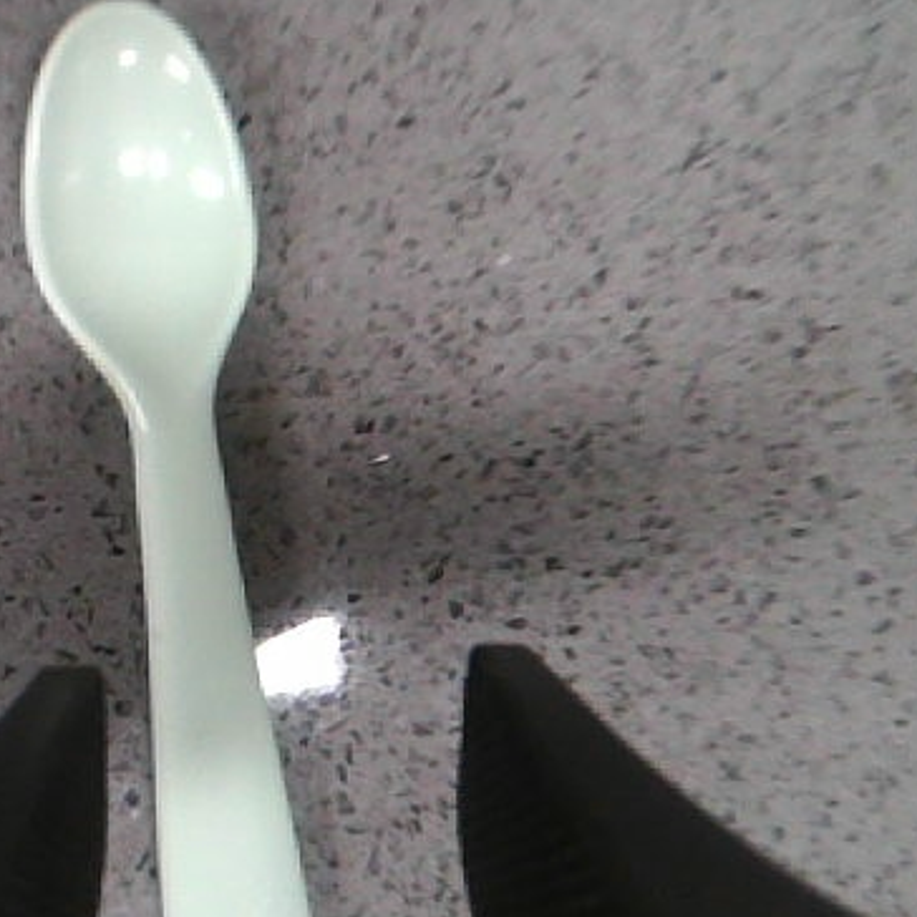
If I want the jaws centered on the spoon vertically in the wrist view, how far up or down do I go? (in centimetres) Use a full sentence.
Measured in the wrist cam image, the spoon's vertical distance from the end effector's aim line is 3.7 cm up.
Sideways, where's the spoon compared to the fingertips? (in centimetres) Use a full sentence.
Relative to the jaws, the side-to-side position of the spoon is 1.9 cm to the left.
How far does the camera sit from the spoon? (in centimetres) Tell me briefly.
From the lens, the spoon is about 18.1 cm away.
